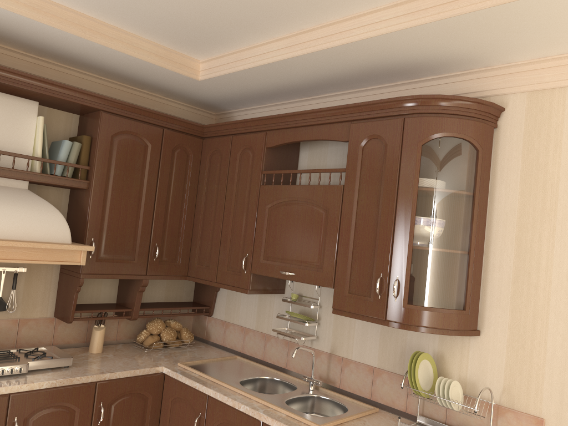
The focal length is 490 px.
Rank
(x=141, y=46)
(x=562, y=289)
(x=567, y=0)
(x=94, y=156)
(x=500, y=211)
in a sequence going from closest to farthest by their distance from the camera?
(x=567, y=0), (x=562, y=289), (x=500, y=211), (x=141, y=46), (x=94, y=156)

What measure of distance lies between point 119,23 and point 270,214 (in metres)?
1.24

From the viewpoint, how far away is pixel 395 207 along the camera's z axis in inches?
86.5

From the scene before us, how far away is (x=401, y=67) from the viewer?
7.73ft

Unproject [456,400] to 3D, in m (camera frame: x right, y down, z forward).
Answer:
(0.73, 0.80, 2.09)

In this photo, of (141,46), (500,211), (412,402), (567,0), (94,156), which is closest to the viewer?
(567,0)

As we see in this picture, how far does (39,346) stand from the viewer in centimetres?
286

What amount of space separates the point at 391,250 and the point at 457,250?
10.9 inches

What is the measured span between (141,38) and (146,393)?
1915mm

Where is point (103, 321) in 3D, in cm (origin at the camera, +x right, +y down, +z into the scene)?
(-110, 66, 299)

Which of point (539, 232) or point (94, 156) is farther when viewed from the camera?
point (94, 156)

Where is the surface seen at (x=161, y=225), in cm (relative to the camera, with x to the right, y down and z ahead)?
(-76, 8, 307)

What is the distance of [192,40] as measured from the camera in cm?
256

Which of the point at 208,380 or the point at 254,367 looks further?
the point at 254,367

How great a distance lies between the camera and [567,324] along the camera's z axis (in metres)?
1.94

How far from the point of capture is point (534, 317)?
2.03 m

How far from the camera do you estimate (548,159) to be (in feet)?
6.75

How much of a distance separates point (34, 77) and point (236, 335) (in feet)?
6.38

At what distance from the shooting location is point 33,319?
283cm

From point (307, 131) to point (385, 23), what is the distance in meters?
0.78

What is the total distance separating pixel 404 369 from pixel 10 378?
6.19 feet

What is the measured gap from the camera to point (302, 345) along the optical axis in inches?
113

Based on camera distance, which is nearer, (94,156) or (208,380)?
(208,380)
